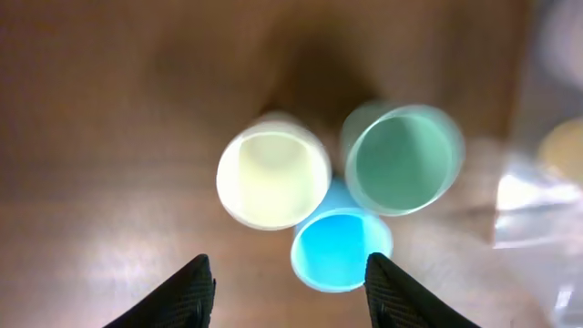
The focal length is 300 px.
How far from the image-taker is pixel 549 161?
0.985 feet

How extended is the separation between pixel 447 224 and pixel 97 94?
37.8 cm

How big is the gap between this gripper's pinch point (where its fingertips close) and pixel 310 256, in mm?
178

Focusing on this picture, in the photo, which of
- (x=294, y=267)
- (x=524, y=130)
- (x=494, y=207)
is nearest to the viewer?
(x=294, y=267)

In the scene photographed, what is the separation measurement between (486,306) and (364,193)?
293 mm

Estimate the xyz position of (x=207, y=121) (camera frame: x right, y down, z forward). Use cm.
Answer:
(-8.2, -4.1, 28.0)

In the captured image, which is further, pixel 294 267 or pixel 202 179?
pixel 202 179

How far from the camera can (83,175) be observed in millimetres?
298

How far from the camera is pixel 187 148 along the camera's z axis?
0.290 metres

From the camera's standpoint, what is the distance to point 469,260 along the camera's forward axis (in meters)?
0.344

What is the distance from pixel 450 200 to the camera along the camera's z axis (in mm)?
315

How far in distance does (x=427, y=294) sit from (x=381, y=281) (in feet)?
0.052

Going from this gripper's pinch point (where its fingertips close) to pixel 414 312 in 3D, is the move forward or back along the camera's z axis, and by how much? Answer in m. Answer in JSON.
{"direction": "back", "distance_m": 0.034}

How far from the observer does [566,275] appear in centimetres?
35.5

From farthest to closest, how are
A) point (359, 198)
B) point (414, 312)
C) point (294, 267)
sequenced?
point (294, 267) > point (359, 198) > point (414, 312)

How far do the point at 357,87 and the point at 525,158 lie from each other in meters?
0.190

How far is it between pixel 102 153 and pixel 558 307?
22.34 inches

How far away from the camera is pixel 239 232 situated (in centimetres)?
32.5

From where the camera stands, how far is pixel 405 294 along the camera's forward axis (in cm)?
6.6

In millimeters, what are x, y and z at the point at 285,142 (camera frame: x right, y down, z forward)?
(-8, -21, 283)

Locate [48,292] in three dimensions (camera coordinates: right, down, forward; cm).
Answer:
(-29.4, 15.3, 35.1)

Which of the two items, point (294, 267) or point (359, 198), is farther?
point (294, 267)

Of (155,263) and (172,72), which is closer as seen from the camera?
(172,72)

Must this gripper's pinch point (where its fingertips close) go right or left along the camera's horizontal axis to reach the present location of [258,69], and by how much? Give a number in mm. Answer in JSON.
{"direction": "left", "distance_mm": 30}

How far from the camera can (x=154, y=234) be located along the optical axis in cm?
32.4

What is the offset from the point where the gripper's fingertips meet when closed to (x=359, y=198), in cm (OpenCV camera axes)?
(5.0, -0.9, 12.5)
